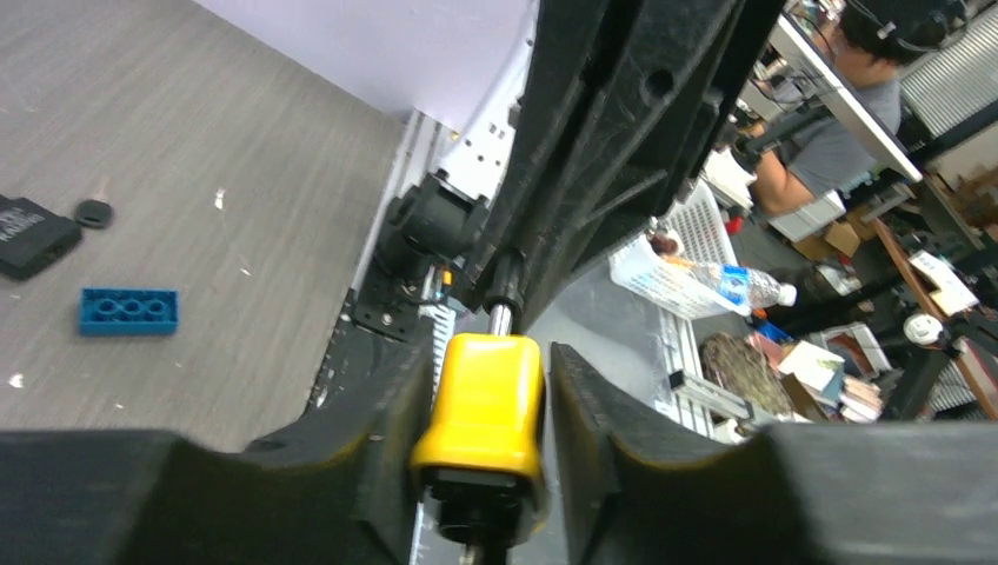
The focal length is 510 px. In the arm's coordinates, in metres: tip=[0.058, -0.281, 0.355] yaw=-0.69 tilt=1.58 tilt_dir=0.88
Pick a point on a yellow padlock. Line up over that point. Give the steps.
Yellow padlock: at (483, 406)
Going straight down, the gripper lands at: (488, 346)
Gap right in the image ≈ -0.013 m
Gap up in the image ≈ -0.031 m
Image right, in the arm's axes = (cos(yaw), sin(yaw)) = (cos(-0.69), sin(-0.69)) = (0.771, -0.637)
Image up, in the arm's axes = (-sin(yaw), cos(yaw)) = (0.637, 0.771)
Move = gap right * image right + gap up * image up = -0.013 * (0.771, -0.637) + (-0.031) * (0.637, 0.771) = (-0.030, -0.016) m
Goal = tip + move = (0.058, -0.281) + (-0.030, -0.016) = (0.028, -0.297) m
Distance to move = sqrt((-0.030)^2 + (-0.016)^2) = 0.034 m
Lined up already (within 0.02 m)? 0.034 >= 0.02, so no
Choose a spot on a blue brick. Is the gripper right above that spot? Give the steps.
Blue brick: at (130, 311)
Going straight down, the gripper lands at: (488, 346)
Gap right in the image ≈ -0.142 m
Gap up in the image ≈ 0.166 m
Image right, in the arm's axes = (cos(yaw), sin(yaw)) = (cos(-0.69), sin(-0.69)) = (0.771, -0.637)
Image up, in the arm's axes = (-sin(yaw), cos(yaw)) = (0.637, 0.771)
Move = gap right * image right + gap up * image up = -0.142 * (0.771, -0.637) + 0.166 * (0.637, 0.771) = (-0.004, 0.218) m
Goal = tip + move = (0.058, -0.281) + (-0.004, 0.218) = (0.054, -0.063) m
Distance to move = sqrt((-0.004)^2 + 0.218^2) = 0.218 m
Lined up (within 0.02 m)? 0.218 >= 0.02, so no
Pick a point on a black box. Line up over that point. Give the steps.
Black box: at (30, 233)
Going straight down, the gripper lands at: (488, 346)
Gap right in the image ≈ -0.223 m
Gap up in the image ≈ 0.197 m
Image right, in the arm's axes = (cos(yaw), sin(yaw)) = (cos(-0.69), sin(-0.69)) = (0.771, -0.637)
Image up, in the arm's axes = (-sin(yaw), cos(yaw)) = (0.637, 0.771)
Move = gap right * image right + gap up * image up = -0.223 * (0.771, -0.637) + 0.197 * (0.637, 0.771) = (-0.046, 0.294) m
Goal = tip + move = (0.058, -0.281) + (-0.046, 0.294) = (0.012, 0.013) m
Distance to move = sqrt((-0.046)^2 + 0.294^2) = 0.298 m
Lined up already (within 0.02 m)? 0.298 >= 0.02, so no
